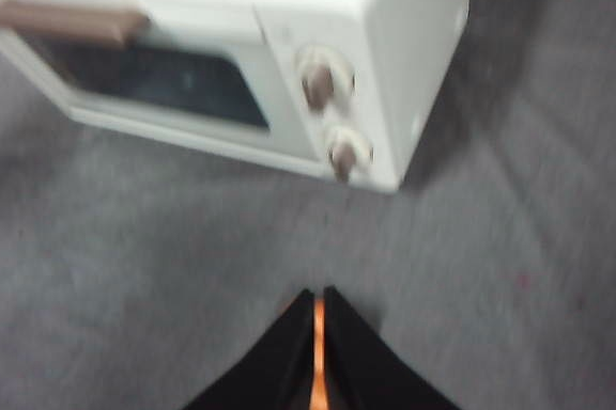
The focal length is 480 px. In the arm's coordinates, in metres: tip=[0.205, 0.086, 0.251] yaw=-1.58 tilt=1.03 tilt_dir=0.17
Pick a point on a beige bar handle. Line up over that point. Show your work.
Beige bar handle: at (107, 27)
Going straight down, the gripper lands: below the picture
Offset right in the picture ~ -0.140 m
Offset up in the picture ~ 0.200 m
Picture right, in the arm's axes = (cos(yaw), sin(yaw)) = (cos(-1.58), sin(-1.58)) = (-0.009, -1.000)
Picture up, in the arm's axes = (-sin(yaw), cos(yaw)) = (1.000, -0.009)
Move = offset right * picture right + offset up * picture up = -0.140 * (-0.009, -1.000) + 0.200 * (1.000, -0.009) = (0.201, 0.138) m
Goal = tip + move = (0.205, 0.086) + (0.201, 0.138) = (0.406, 0.224) m
Distance to move = sqrt(0.201**2 + 0.138**2) = 0.244 m
Already lined up (within 0.02 m)? 0.244 >= 0.02, so no
